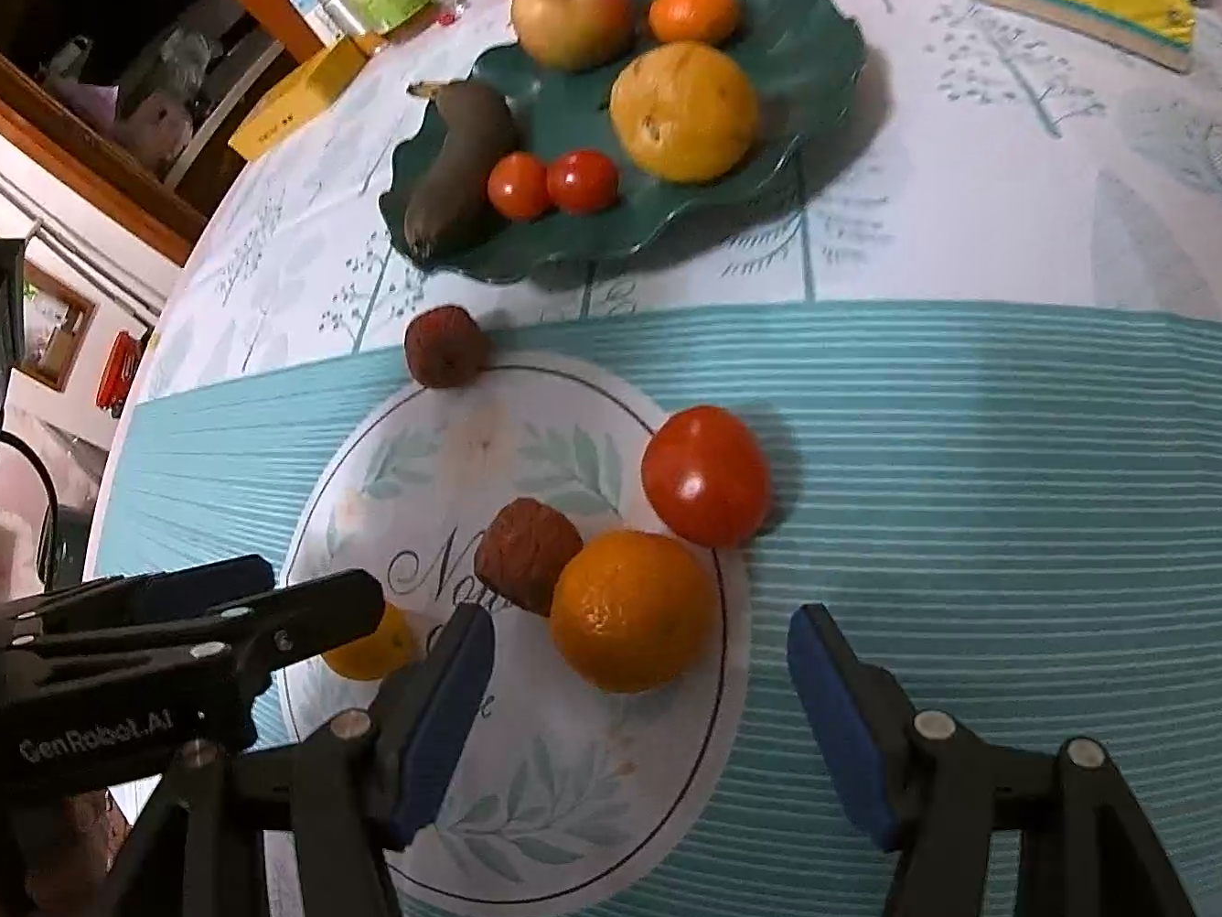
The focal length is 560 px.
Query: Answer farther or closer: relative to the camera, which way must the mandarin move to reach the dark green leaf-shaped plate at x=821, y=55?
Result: farther
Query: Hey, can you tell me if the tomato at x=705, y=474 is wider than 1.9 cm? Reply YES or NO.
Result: YES
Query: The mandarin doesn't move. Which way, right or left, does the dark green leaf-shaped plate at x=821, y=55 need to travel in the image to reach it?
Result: left
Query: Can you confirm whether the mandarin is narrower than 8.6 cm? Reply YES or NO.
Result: YES
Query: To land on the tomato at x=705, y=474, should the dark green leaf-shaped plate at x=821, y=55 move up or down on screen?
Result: down
